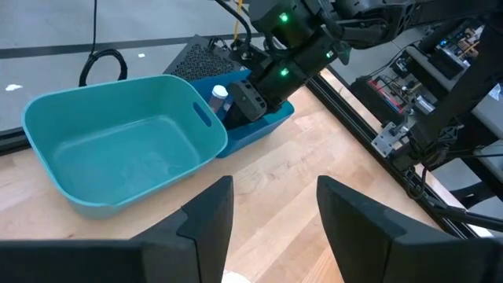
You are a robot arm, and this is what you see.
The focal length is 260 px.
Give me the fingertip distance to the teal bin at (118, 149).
31.5 cm
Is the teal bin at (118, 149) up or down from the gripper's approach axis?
down
